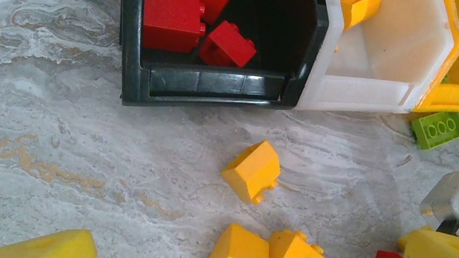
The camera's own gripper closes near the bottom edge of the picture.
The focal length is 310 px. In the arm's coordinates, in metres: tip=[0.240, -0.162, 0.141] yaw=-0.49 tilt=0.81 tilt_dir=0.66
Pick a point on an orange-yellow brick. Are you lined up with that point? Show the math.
Orange-yellow brick: at (360, 3)
Spot straight below the gripper: (172, 232)
Gap right in the picture ≈ 0.142 m
Gap up in the picture ≈ 0.190 m
Picture right, in the arm's axes = (cos(yaw), sin(yaw)) = (cos(-0.49), sin(-0.49)) = (0.882, -0.471)
Picture up, in the arm's axes = (-sin(yaw), cos(yaw)) = (0.471, 0.882)
Move = gap right × picture right + gap up × picture up = 0.142 × (0.882, -0.471) + 0.190 × (0.471, 0.882) = (0.215, 0.101) m
Goal = tip + move = (0.240, -0.162) + (0.215, 0.101) = (0.455, -0.061) m
Distance to move = √(0.215² + 0.101²) = 0.238 m
Lined up (within 0.02 m)? 0.238 ≥ 0.02, so no
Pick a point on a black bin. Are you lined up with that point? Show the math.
Black bin: at (214, 86)
Spot straight below the gripper: (172, 232)
Gap right in the picture ≈ 0.013 m
Gap up in the picture ≈ 0.090 m
Picture right, in the arm's axes = (cos(yaw), sin(yaw)) = (cos(-0.49), sin(-0.49)) = (0.882, -0.471)
Picture up, in the arm's axes = (-sin(yaw), cos(yaw)) = (0.471, 0.882)
Move = gap right × picture right + gap up × picture up = 0.013 × (0.882, -0.471) + 0.090 × (0.471, 0.882) = (0.054, 0.073) m
Goal = tip + move = (0.240, -0.162) + (0.054, 0.073) = (0.294, -0.089) m
Distance to move = √(0.054² + 0.073²) = 0.091 m
Lined up (within 0.02 m)? 0.091 ≥ 0.02, so no
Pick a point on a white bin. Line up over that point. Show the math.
White bin: at (360, 95)
Spot straight below the gripper: (172, 232)
Gap right in the picture ≈ 0.133 m
Gap up in the picture ≈ 0.103 m
Picture right, in the arm's axes = (cos(yaw), sin(yaw)) = (cos(-0.49), sin(-0.49)) = (0.882, -0.471)
Picture up, in the arm's axes = (-sin(yaw), cos(yaw)) = (0.471, 0.882)
Move = gap right × picture right + gap up × picture up = 0.133 × (0.882, -0.471) + 0.103 × (0.471, 0.882) = (0.166, 0.028) m
Goal = tip + move = (0.240, -0.162) + (0.166, 0.028) = (0.406, -0.134) m
Distance to move = √(0.166² + 0.028²) = 0.168 m
Lined up to begin with (within 0.02 m)? 0.168 ≥ 0.02, so no
